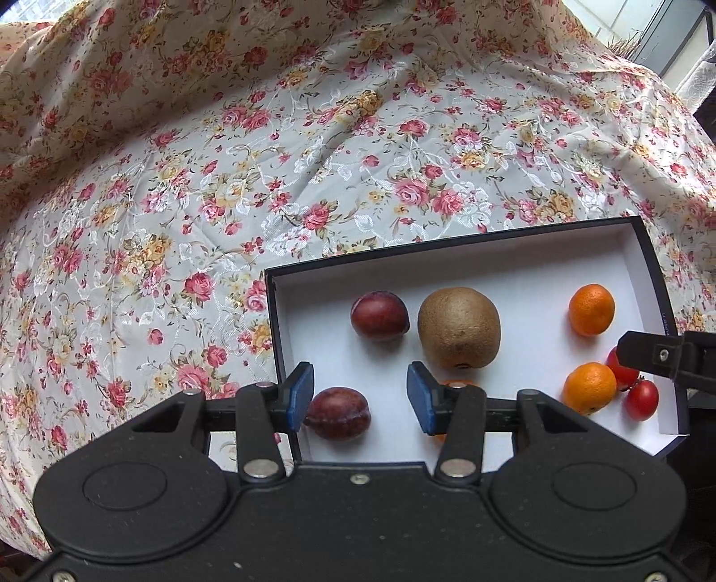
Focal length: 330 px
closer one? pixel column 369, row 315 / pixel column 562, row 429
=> pixel column 562, row 429
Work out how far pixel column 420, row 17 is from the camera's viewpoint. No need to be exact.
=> approx. 264 mm
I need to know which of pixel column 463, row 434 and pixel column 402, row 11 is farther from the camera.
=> pixel column 402, row 11
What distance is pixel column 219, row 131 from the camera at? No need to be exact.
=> approx. 289 mm
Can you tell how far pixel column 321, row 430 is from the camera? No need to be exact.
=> approx. 191 mm
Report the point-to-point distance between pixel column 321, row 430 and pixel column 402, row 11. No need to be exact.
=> approx. 391 mm
